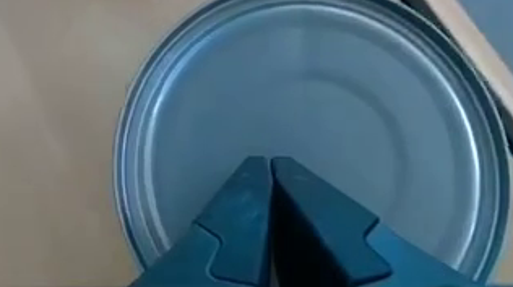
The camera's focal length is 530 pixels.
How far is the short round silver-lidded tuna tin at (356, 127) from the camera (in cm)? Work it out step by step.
Actual size ≈ 9.0 cm
Edges: (123, 118), (502, 133)
Size in the image = sqrt((502 - 123)^2 + (133 - 118)^2) = 379 px
Depth = focal length * actual size / size in the image = 530 * 9.0 / 379 = 12.6 cm
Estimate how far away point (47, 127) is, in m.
0.147
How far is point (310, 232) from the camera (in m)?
0.074
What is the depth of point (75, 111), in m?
0.149
